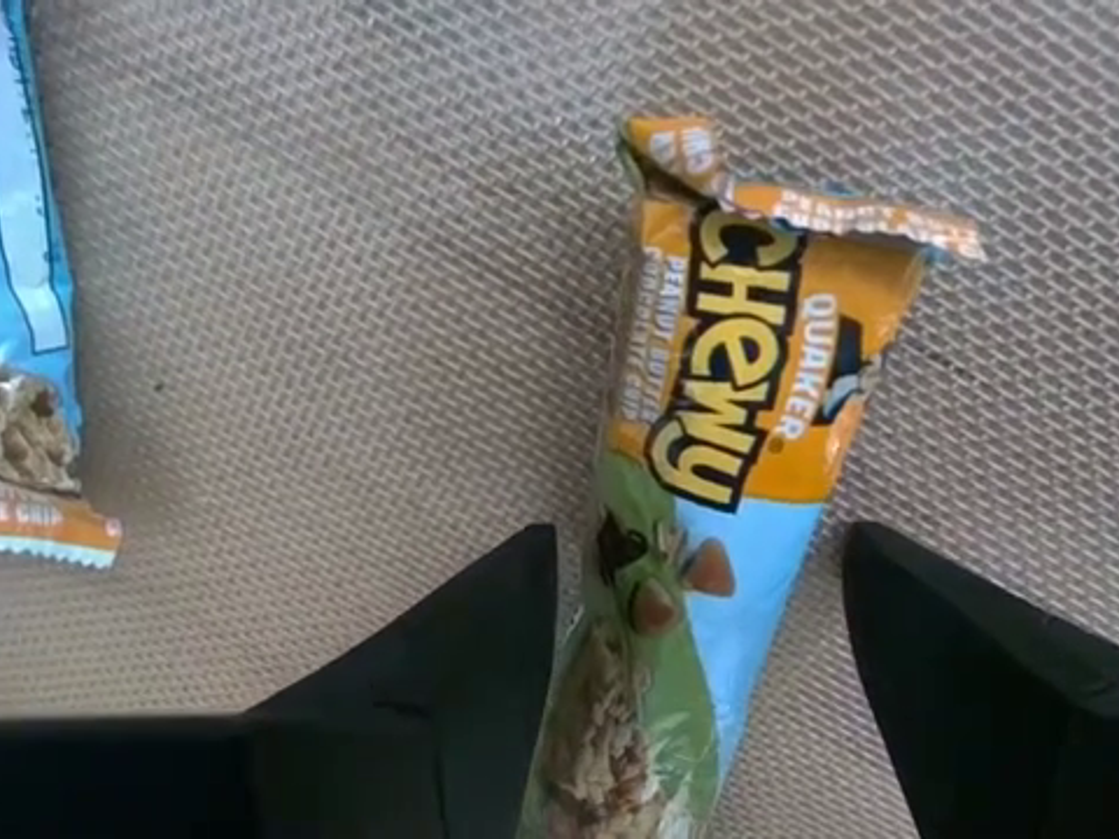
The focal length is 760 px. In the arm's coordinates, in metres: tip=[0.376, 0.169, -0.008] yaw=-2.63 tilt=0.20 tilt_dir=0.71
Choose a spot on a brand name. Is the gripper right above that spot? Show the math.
Brand name: at (702, 446)
Spot straight below the gripper: (702, 551)
Error right in the picture ≈ 0.002 m
Error up in the picture ≈ 0.023 m
Picture right, in the arm's axes = (cos(yaw), sin(yaw)) = (cos(-2.63), sin(-2.63)) = (-0.872, -0.490)
Picture up, in the arm's axes = (-sin(yaw), cos(yaw)) = (0.490, -0.872)
Move = error right × picture right + error up × picture up = 0.002 × (-0.872, -0.490) + 0.023 × (0.490, -0.872) = (0.010, -0.021) m
New position = tip + move = (0.376, 0.169) + (0.010, -0.021) = (0.386, 0.148) m
Length of the move = √(0.010² + (-0.021)²) = 0.023 m
Lined up (within 0.02 m)? 0.023 ≥ 0.02, so no
